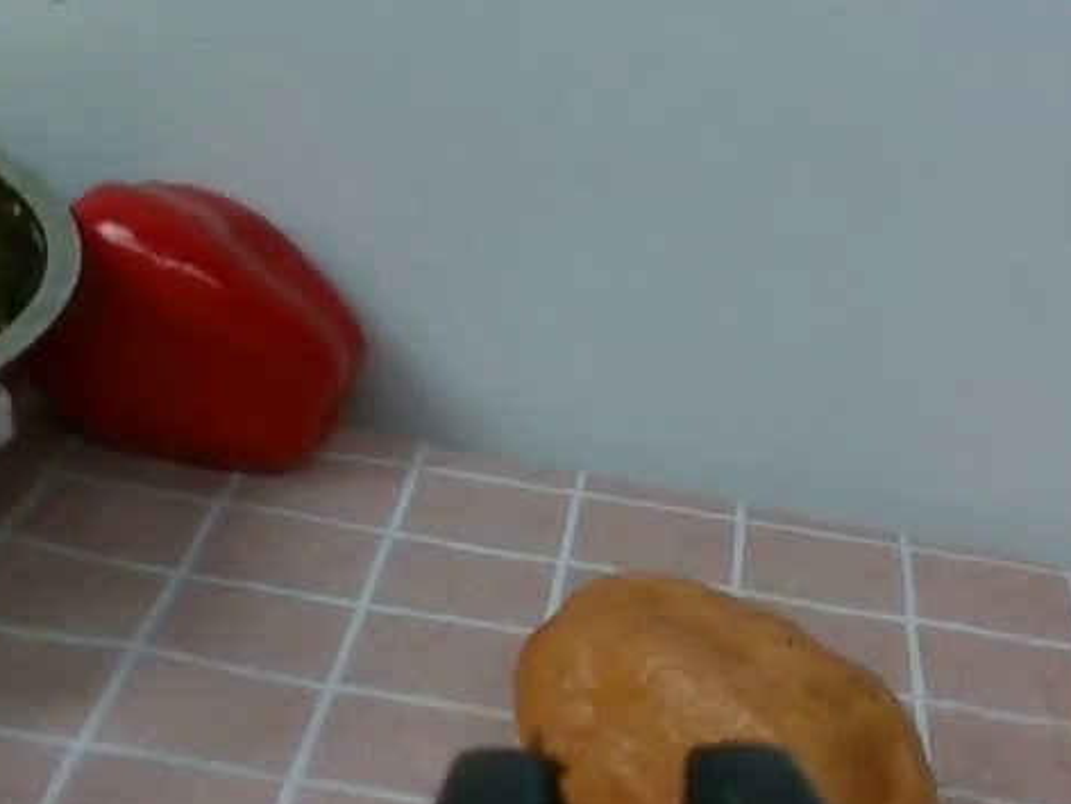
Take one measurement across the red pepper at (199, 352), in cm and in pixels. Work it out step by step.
Physical span ≈ 7.4 cm
Edge pixels: (170, 458), (241, 205)
Span in the image = √((241 − 170)² + (458 − 205)²) = 263 px
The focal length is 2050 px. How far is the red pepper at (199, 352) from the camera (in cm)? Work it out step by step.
Distance = focal length × physical span ÷ span in the image = 2050 × 7.4 ÷ 263 = 57.7 cm
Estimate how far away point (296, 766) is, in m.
0.459
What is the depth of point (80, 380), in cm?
57.4
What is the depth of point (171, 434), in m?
0.577
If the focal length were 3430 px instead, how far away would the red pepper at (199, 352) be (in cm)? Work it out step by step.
Distance = focal length × physical span ÷ span in the image = 3430 × 7.4 ÷ 263 = 96.5 cm
